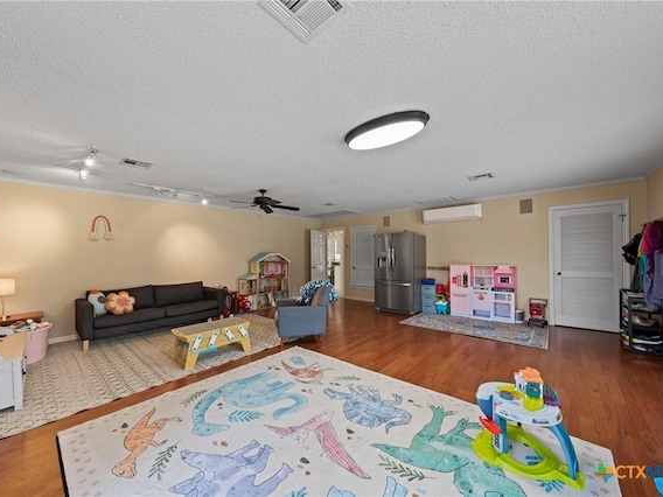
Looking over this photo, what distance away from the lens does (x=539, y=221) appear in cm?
535

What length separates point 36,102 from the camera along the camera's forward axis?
193cm

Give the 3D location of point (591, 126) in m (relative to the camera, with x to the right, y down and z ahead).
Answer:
(2.35, -1.11, 2.60)

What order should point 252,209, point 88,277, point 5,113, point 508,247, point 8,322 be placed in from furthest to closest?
point 252,209 > point 508,247 > point 88,277 > point 8,322 > point 5,113

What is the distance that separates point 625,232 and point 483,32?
5155 millimetres

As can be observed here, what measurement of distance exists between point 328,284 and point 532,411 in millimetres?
3198

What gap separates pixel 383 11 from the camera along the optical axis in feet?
4.26

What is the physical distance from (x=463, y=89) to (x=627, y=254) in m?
4.33

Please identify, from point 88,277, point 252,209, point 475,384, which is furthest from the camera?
point 252,209

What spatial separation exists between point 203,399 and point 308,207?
188 inches

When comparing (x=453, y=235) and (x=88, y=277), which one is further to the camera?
(x=453, y=235)

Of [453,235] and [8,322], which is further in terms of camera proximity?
[453,235]

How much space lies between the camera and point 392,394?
8.78 ft

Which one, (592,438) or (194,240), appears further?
(194,240)

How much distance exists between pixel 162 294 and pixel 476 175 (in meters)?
5.75

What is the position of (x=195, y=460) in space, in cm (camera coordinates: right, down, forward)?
(-92, 142, 179)

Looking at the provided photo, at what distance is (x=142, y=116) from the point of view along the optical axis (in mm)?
2191

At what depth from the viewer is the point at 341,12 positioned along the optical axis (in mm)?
1291

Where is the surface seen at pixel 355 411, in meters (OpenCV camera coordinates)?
(0.20, 1.42, 2.40)

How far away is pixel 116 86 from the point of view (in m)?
1.79

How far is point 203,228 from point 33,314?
3.04 m

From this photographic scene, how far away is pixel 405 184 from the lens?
465cm

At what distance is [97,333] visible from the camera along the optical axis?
3820 millimetres
